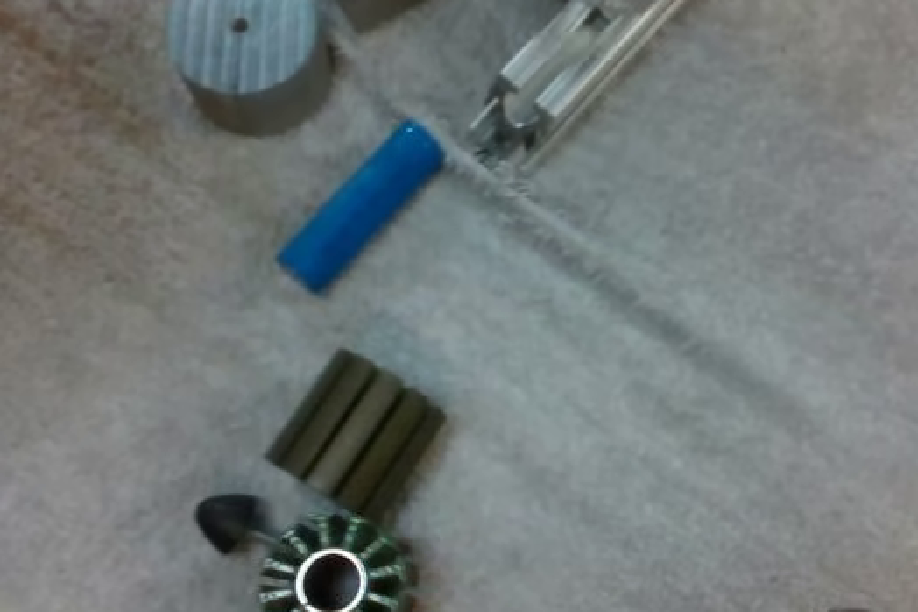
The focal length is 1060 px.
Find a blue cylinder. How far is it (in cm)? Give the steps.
Pixel: (407, 162)
Edges: (296, 276), (431, 136)
Size in pixels = sqrt((431 - 296)^2 + (276 - 136)^2) = 194 px
Real size ≈ 6.5 cm
Distance from the camera = focal length * real size / size in pixels = 1060 * 6.5 / 194 = 35.5 cm
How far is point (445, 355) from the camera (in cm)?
35.5
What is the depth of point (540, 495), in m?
0.346
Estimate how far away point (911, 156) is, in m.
0.381
